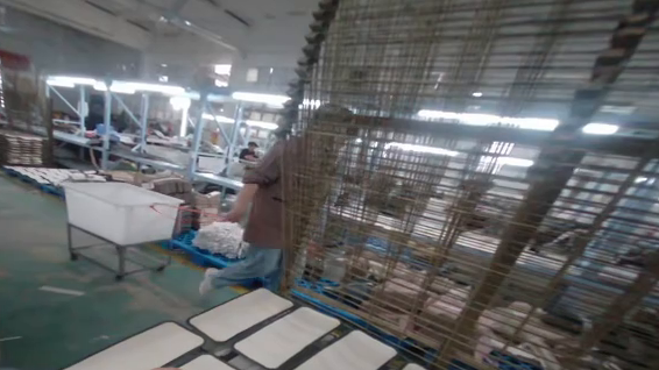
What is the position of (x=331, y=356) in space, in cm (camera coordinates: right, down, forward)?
(0.9, 55.6, 80.9)

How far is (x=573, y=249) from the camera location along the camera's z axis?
3.256 m

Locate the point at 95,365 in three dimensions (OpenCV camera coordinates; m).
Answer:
(-0.503, 0.503, 0.631)

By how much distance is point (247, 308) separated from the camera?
95.3cm

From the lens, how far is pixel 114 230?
7.094ft

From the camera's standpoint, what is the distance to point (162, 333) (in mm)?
783

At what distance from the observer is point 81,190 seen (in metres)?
2.227

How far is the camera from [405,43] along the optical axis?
2.823 ft

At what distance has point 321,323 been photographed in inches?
37.91

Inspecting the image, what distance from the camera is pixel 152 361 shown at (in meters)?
0.672

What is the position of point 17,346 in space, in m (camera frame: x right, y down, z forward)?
(-1.324, 0.884, 1.224)

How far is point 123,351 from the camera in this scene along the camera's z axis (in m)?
0.697
